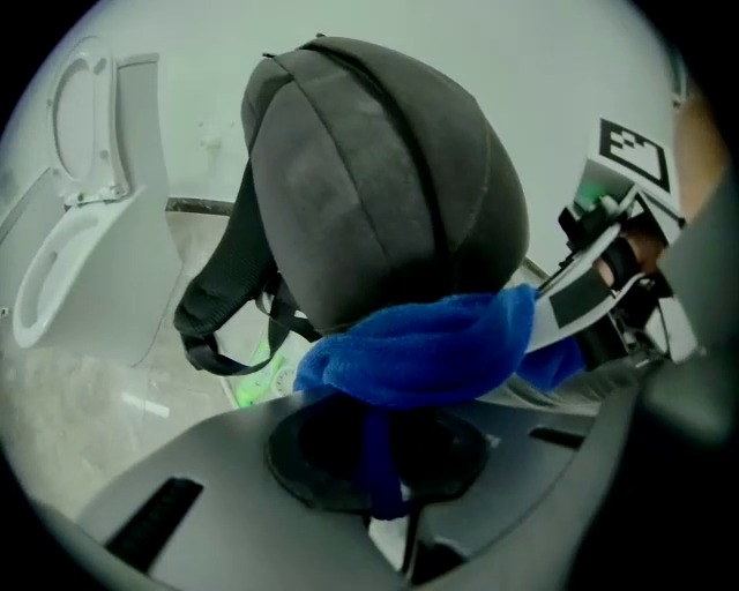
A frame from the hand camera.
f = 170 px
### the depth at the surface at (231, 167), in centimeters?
I'd estimate 55.4cm.

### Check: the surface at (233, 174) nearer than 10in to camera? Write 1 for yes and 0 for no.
0

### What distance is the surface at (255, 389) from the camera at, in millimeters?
I'd estimate 414mm.

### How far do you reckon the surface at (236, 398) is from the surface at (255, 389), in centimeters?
Roughly 6.7cm.

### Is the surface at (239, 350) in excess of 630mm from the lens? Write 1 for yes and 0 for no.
0

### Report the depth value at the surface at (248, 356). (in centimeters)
45.3cm.

